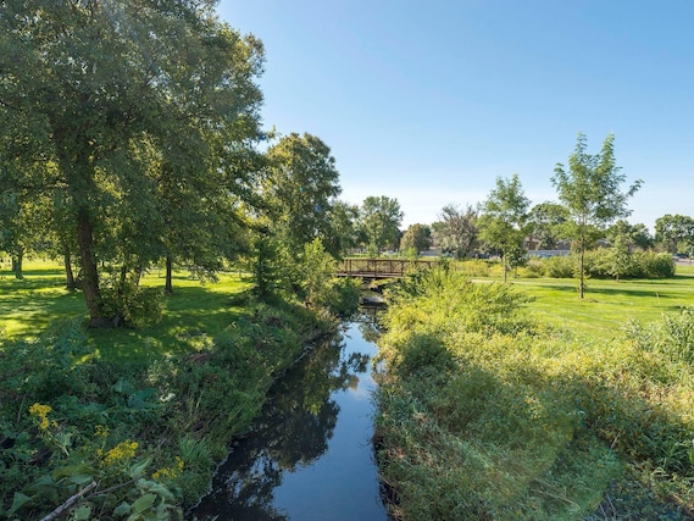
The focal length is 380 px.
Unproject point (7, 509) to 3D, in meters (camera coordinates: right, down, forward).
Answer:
(-3.19, 2.34, 3.61)

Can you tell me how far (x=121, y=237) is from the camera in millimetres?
9554

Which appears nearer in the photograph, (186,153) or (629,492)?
(629,492)

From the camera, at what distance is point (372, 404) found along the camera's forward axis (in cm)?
857

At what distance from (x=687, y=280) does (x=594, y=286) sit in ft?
32.0

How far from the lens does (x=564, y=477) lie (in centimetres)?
422

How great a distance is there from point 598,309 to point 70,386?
16.0m

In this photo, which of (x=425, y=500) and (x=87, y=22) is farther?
(x=87, y=22)

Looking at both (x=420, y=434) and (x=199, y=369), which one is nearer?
(x=420, y=434)

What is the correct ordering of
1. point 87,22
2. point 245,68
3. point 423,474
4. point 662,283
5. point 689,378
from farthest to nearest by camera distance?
point 662,283, point 245,68, point 87,22, point 689,378, point 423,474

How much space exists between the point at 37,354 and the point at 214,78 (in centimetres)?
884

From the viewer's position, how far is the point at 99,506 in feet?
12.4

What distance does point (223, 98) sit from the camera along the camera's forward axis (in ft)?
35.7

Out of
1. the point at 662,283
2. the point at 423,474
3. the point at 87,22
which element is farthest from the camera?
the point at 662,283

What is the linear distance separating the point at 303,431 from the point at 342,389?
2590 millimetres

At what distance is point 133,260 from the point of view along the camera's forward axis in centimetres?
959

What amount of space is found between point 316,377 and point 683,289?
68.1 feet

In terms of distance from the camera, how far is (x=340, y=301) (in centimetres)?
2053

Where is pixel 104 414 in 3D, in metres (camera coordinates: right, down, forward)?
(-3.33, 2.11, 5.23)

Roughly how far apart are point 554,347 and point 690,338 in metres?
2.31

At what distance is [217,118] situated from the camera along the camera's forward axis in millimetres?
11550

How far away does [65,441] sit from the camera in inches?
140

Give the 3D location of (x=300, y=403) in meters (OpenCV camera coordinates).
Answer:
(-1.16, 3.59, 9.47)
